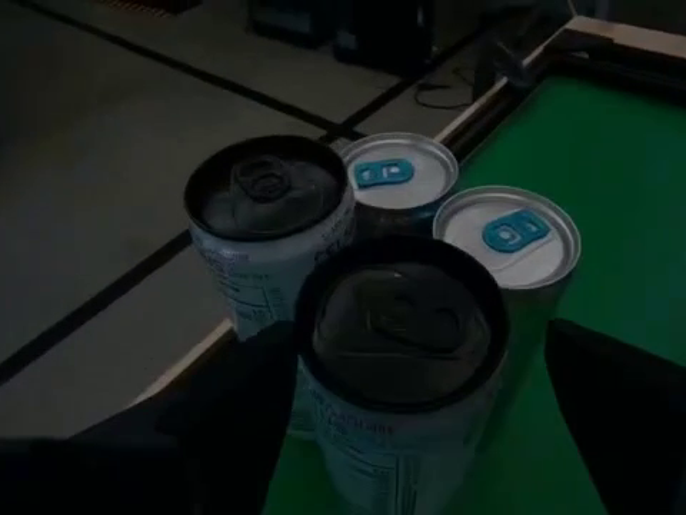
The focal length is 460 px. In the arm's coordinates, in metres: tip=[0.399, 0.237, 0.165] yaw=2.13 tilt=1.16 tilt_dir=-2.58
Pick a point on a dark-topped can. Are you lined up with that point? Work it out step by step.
Dark-topped can: at (398, 344)
Spot straight below the gripper: (416, 356)
Error right in the picture ≈ -0.005 m
Error up in the picture ≈ 0.003 m
Picture right, in the arm's axes = (cos(yaw), sin(yaw)) = (cos(2.13), sin(2.13)) = (-0.531, 0.848)
Picture up, in the arm's axes = (-sin(yaw), cos(yaw)) = (-0.848, -0.531)
Move = error right · picture right + error up · picture up = -0.005 · (-0.531, 0.848) + 0.003 · (-0.848, -0.531) = (0.000, -0.006) m
Target = tip + move = (0.399, 0.237) + (0.000, -0.006) = (0.399, 0.231) m
Length of the move = √(0.000² + (-0.006)²) = 0.006 m
Lined up (within 0.02 m)? 0.006 < 0.02, so yes
